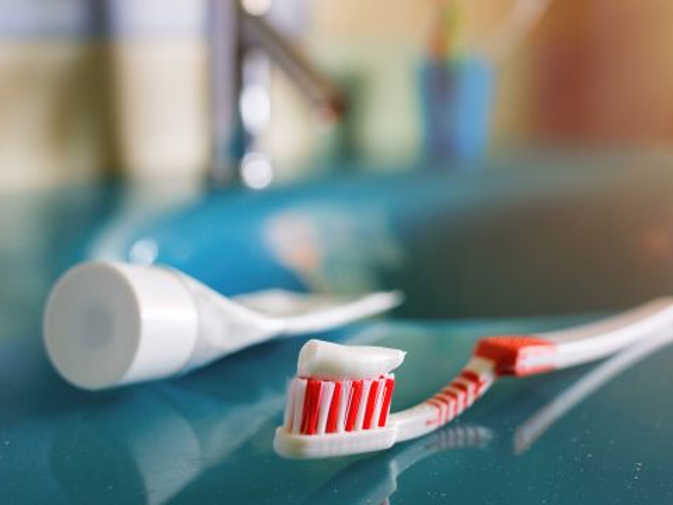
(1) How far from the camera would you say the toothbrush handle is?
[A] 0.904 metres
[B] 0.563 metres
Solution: B
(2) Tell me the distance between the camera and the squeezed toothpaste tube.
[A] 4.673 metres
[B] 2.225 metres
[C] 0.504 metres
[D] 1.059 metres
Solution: C
